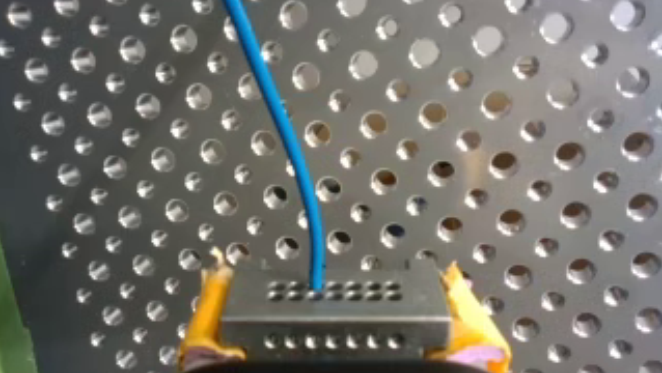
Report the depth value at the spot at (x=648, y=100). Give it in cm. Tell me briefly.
Relative to the camera, the spot at (x=648, y=100) sits at a depth of 19.4 cm.

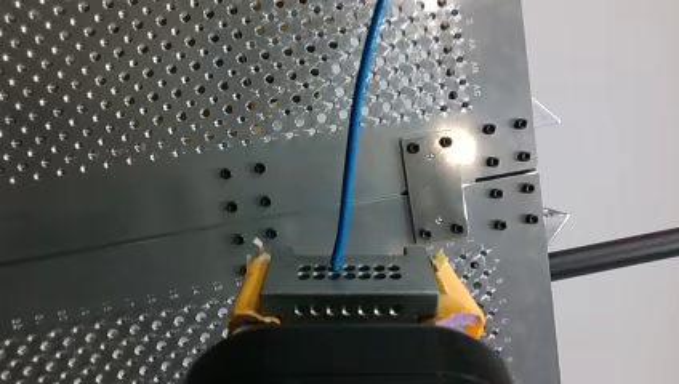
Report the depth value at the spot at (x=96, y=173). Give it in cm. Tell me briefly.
Relative to the camera, the spot at (x=96, y=173) sits at a depth of 42.0 cm.

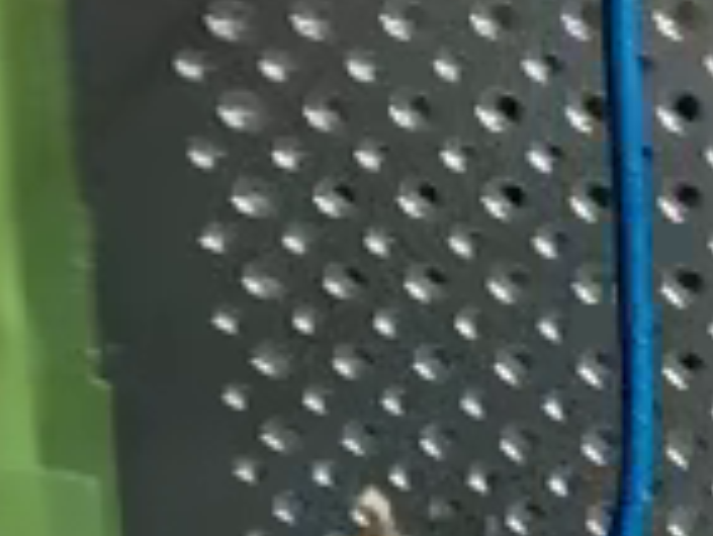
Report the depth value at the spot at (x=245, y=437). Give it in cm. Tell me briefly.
Relative to the camera, the spot at (x=245, y=437) sits at a depth of 38.6 cm.

